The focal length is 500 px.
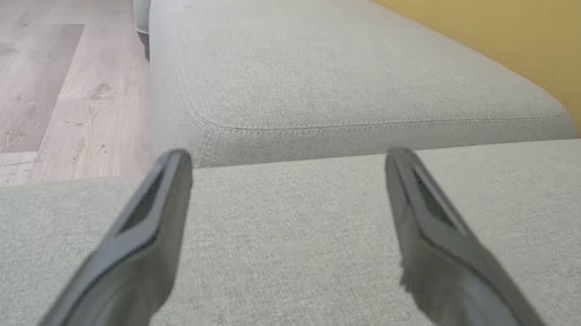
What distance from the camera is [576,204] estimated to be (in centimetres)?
35.6

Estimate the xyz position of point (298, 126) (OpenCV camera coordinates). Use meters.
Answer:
(0.009, -0.042, 0.561)

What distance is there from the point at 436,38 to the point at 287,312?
0.749 m

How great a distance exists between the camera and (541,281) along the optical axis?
10.93 inches

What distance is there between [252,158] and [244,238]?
0.260 metres

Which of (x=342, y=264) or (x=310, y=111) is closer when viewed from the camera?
(x=342, y=264)

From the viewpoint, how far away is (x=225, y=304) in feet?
0.811

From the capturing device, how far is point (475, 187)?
1.222 feet

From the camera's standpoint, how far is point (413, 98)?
2.041 ft

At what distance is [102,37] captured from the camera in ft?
6.293

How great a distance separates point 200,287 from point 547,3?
29.99 inches

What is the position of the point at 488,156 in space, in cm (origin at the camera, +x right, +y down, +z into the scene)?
(17.3, -0.6, 43.5)

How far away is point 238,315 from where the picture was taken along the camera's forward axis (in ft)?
0.789

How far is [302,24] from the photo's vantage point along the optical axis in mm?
830

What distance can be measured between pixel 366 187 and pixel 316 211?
0.170 feet

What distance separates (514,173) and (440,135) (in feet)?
0.690

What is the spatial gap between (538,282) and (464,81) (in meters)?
0.446

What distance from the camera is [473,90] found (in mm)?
657

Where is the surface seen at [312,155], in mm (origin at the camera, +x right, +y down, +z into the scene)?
(25, -9, 561)
